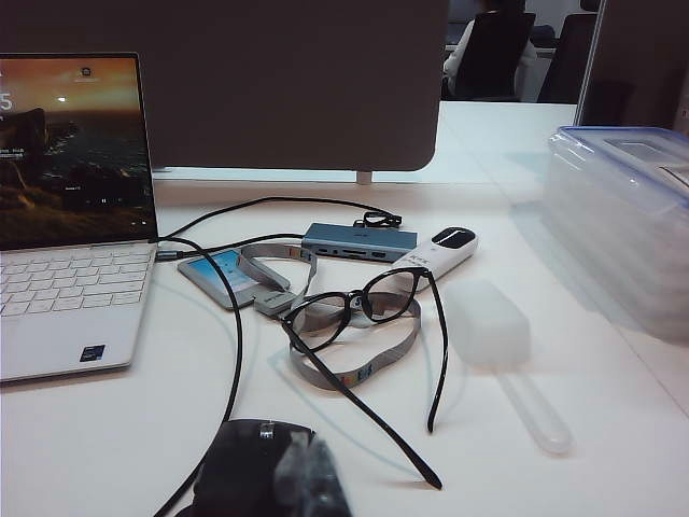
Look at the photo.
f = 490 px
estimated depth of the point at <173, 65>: 64.4 cm
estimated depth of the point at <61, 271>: 45.5 cm
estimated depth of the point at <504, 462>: 28.3 cm
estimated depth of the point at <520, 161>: 85.7 cm
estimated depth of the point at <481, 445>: 29.4 cm
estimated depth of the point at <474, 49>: 312.6 cm
